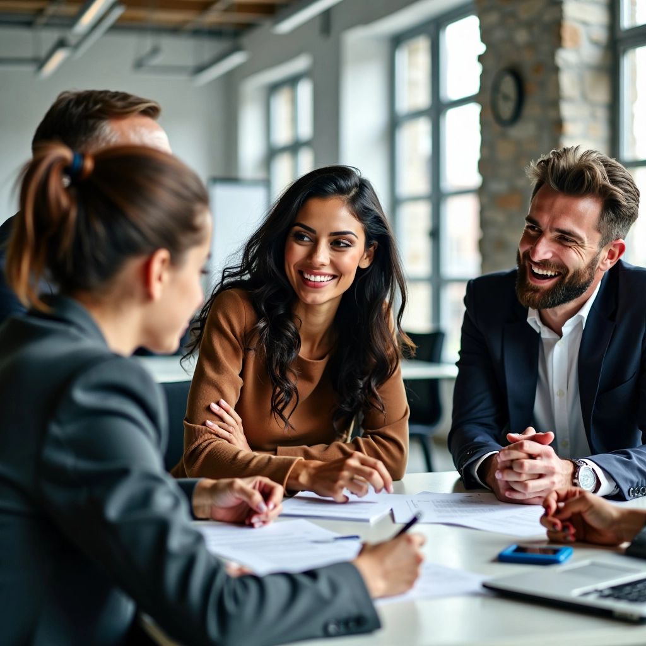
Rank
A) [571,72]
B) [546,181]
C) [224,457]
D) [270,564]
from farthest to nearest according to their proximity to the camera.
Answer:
[571,72] → [546,181] → [224,457] → [270,564]

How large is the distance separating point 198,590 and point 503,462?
1.07m

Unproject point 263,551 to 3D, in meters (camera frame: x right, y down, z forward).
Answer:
(-0.10, 0.39, 1.55)

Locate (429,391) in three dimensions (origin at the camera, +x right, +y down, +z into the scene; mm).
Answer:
(602, 388, 5145)

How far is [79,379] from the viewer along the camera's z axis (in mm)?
1122

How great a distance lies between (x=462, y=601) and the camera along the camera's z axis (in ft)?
4.34

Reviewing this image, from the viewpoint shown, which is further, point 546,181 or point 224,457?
point 546,181

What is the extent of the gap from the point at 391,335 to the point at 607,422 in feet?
2.10

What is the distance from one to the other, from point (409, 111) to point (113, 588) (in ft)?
24.2

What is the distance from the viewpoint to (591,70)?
18.1ft

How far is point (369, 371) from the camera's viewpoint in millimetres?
2523

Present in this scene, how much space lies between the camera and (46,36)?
1010 centimetres

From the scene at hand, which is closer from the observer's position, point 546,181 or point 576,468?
point 576,468

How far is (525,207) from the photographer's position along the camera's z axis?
5797 mm

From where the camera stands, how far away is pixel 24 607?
3.93 feet

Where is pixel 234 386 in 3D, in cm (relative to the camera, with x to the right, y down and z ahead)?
(-23, 17, 239)

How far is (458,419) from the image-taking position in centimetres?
252

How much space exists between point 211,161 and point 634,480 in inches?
373

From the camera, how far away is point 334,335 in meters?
2.64

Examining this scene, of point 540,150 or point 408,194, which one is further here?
point 408,194

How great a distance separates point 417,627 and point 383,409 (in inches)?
50.4

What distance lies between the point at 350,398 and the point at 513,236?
12.3ft

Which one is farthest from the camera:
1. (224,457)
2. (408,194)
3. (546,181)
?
(408,194)
